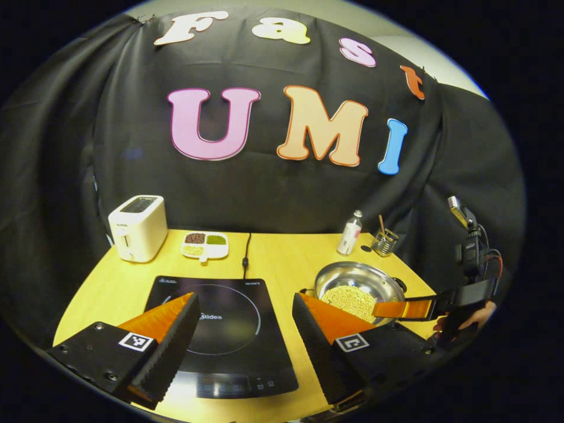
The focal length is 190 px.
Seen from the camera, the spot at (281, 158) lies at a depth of 59.8 cm.
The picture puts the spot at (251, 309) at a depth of 32.3 cm.
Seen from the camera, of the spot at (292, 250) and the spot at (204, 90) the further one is the spot at (292, 250).
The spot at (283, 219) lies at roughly 71.5 cm from the camera.
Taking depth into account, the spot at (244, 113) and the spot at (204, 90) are 16.6 cm apart.
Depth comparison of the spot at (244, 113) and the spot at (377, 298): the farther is the spot at (244, 113).
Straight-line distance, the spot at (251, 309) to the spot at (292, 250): 34.6 cm.
